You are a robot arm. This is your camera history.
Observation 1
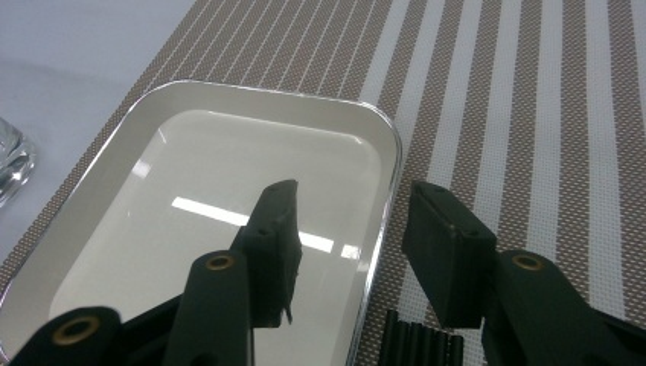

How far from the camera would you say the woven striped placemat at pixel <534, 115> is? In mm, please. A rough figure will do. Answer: 167 millimeters
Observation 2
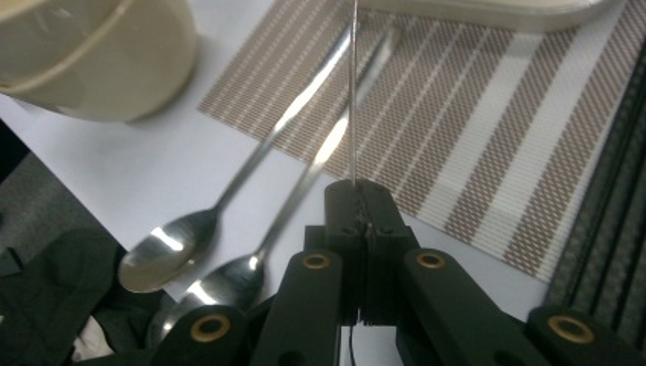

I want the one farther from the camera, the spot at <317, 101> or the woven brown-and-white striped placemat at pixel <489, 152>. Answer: the spot at <317, 101>
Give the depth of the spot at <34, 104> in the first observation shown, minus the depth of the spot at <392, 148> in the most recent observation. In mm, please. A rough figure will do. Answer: 78 millimeters
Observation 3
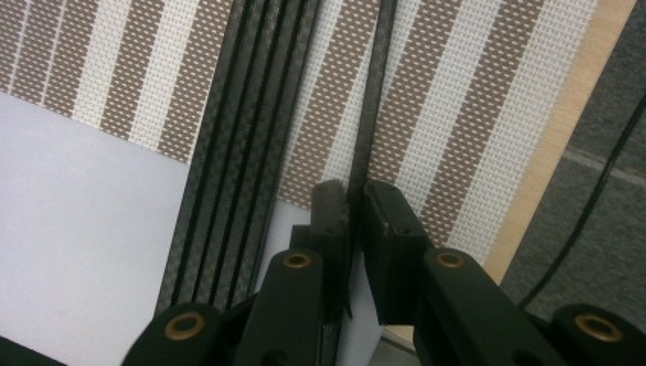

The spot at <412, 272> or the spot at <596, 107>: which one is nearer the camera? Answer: the spot at <412, 272>
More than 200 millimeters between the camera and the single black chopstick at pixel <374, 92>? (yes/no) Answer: no
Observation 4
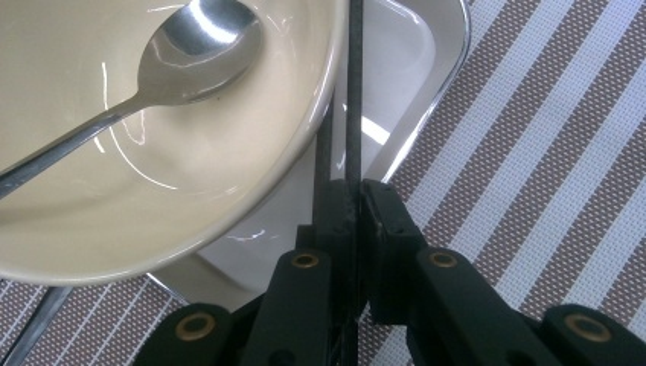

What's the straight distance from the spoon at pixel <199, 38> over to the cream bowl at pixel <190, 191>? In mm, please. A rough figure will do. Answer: 56 millimeters
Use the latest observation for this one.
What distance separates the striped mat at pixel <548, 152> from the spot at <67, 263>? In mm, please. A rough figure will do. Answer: 161 millimeters
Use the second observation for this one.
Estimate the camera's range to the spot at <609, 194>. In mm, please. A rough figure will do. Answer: 113 millimeters
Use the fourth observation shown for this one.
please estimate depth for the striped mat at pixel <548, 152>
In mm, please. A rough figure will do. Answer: 130 millimeters
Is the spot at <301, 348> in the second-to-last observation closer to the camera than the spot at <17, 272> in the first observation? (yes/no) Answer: yes
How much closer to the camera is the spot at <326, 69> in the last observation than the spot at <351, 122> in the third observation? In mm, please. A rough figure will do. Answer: 38 millimeters
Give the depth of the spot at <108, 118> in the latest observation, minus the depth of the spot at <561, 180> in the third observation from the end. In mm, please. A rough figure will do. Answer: -22 millimeters
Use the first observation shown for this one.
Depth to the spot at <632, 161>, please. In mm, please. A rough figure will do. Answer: 149 millimeters
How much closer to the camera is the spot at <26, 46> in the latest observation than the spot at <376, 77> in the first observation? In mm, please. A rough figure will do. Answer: 85 millimeters
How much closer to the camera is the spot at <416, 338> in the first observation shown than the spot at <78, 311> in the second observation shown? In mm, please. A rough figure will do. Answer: 209 millimeters
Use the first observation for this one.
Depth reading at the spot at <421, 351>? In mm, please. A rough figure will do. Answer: 123 millimeters
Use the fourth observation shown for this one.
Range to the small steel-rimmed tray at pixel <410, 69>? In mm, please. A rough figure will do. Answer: 136 millimeters
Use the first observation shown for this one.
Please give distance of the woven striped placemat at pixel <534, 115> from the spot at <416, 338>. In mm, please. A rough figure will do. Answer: 125 millimeters
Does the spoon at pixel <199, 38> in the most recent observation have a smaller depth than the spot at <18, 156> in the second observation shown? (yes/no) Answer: yes
